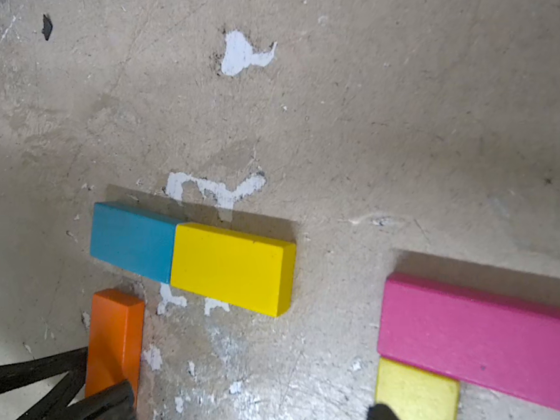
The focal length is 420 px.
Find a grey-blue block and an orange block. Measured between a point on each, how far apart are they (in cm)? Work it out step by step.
Grey-blue block: at (130, 234), depth ≈ 22.7 cm
Orange block: at (118, 309), depth ≈ 23.4 cm
Offset in the image plane ≈ 4.1 cm
Depth offset = 23.4 - 22.7 = 0.7 cm
Total distance = √(offset in the image plane² + depth offset²) = √(4.1² + 0.7²) = 4.2 cm
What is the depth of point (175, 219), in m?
0.226
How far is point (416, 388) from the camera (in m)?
0.158
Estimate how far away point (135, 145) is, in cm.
24.6
